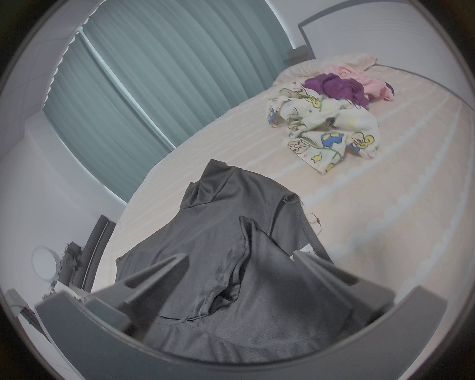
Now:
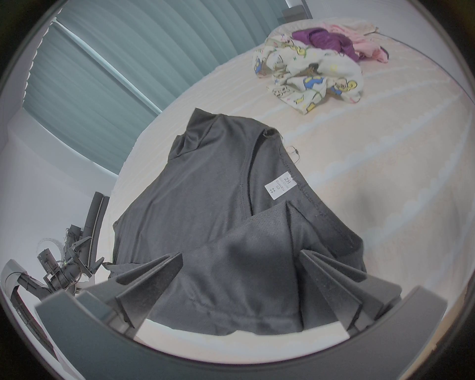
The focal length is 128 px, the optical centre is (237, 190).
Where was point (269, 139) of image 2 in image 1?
[288, 205]
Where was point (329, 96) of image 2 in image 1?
[347, 153]
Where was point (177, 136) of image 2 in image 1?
[191, 184]
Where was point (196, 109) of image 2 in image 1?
[211, 160]
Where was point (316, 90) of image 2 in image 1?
[335, 150]
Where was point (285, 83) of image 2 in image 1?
[300, 136]
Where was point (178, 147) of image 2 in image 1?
[191, 197]
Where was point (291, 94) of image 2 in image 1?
[307, 149]
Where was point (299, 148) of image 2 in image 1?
[321, 217]
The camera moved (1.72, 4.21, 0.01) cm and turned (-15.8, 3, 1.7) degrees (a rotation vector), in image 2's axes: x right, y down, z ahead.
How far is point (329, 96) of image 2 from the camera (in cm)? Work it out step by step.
In image 1: (347, 153)
Lens distortion: too large to triangulate
Depth ~ 15.5 cm
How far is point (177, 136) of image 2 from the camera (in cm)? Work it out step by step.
In image 1: (191, 184)
Lens distortion: too large to triangulate
Depth ~ 31.6 cm
